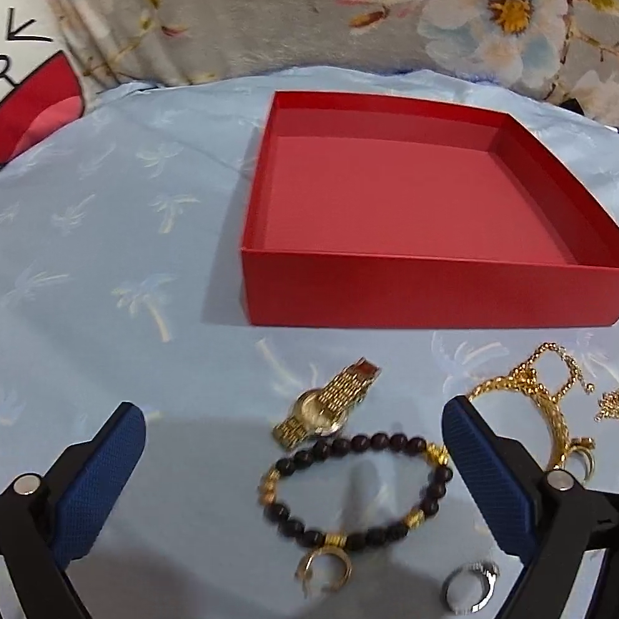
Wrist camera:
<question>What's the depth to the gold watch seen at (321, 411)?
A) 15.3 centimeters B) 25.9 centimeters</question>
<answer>A)</answer>
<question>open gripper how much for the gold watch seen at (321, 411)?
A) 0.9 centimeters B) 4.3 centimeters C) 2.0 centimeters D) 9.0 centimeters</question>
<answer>C)</answer>
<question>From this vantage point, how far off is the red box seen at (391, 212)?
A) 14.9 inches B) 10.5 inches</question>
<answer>B)</answer>
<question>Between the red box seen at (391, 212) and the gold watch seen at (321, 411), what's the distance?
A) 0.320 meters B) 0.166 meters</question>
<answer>B)</answer>
